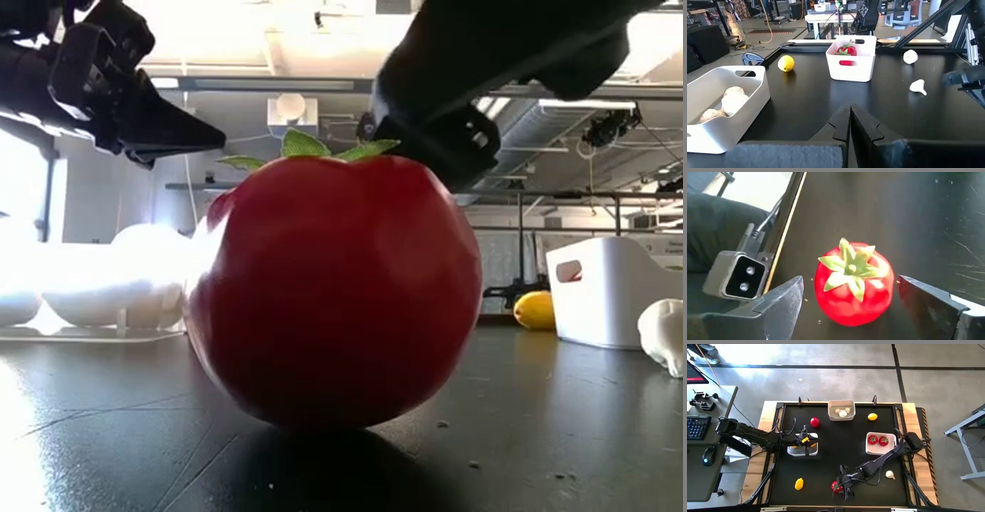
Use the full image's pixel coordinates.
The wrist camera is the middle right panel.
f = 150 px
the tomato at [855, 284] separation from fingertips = 4 mm
